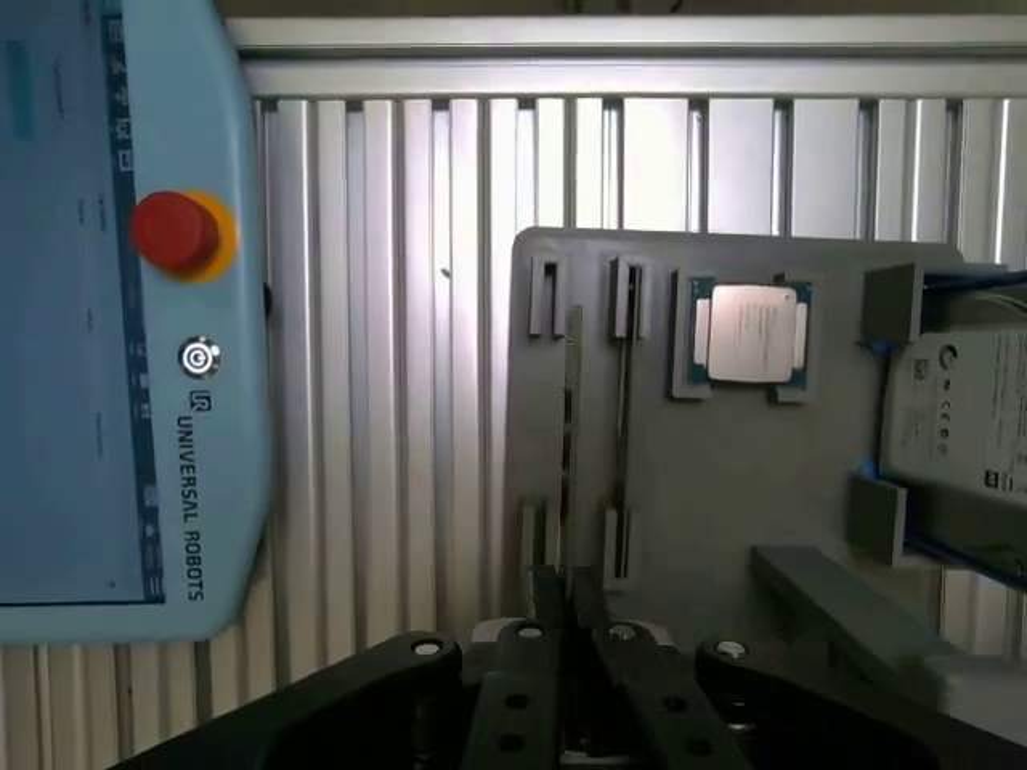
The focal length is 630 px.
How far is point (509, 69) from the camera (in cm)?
29.3
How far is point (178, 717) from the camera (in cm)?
31.4
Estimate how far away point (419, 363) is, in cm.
30.2
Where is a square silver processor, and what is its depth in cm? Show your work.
Pixel: (750, 340)
Endpoints: (697, 334), (804, 334)
Size in pixels = 804 − 697 = 107 px
True size ≈ 4.8 cm
Distance = focal length × true size / size in pixels = 630 × 4.8 / 107 = 28.3 cm
